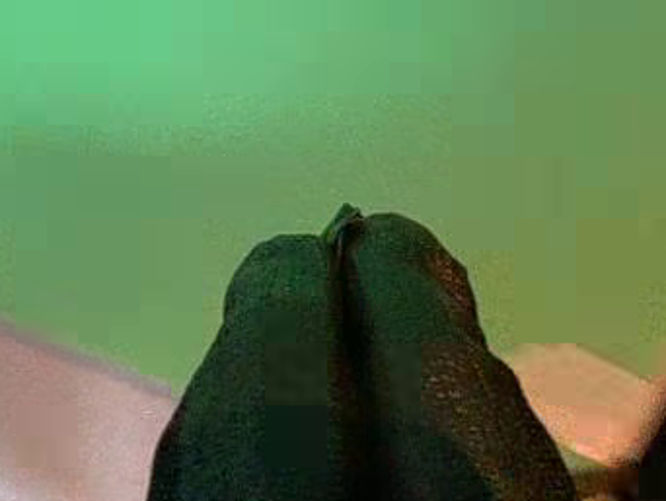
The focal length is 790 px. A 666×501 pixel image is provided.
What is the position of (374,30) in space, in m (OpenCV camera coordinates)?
(0.012, -0.063, 0.223)

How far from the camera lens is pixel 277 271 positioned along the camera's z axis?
3.23 inches

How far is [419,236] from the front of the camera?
0.305 feet

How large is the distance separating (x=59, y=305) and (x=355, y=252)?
29.5 centimetres

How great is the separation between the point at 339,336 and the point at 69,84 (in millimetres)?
233

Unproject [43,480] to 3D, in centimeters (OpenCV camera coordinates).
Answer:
(-17.3, 13.7, 46.9)

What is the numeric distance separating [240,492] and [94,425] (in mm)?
376

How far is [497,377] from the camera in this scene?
0.070m

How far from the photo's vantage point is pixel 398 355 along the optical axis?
2.74 inches

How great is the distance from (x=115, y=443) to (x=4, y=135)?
7.18 inches

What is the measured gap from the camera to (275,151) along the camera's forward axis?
26.0cm

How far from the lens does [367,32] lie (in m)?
0.224

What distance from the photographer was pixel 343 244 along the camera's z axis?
0.306 feet

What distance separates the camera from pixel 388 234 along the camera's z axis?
9.2 centimetres

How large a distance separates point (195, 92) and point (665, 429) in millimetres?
193

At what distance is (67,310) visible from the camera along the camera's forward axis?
355 millimetres

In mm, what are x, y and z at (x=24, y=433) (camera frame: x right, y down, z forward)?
(-176, 104, 444)

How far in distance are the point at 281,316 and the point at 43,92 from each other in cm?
24.1
